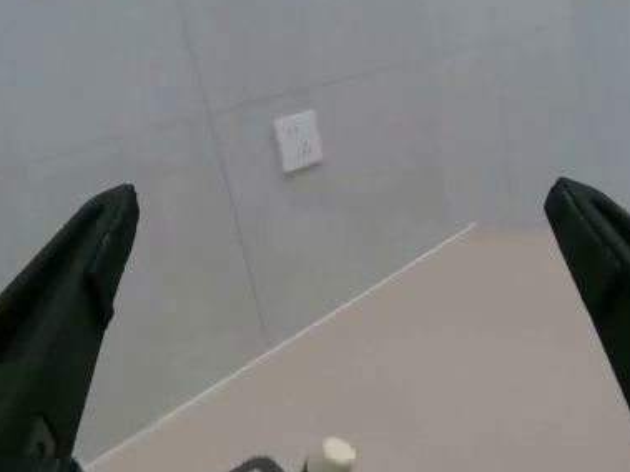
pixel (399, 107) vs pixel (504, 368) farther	pixel (399, 107)
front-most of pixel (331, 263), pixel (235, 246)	pixel (235, 246)
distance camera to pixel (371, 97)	39.5 inches
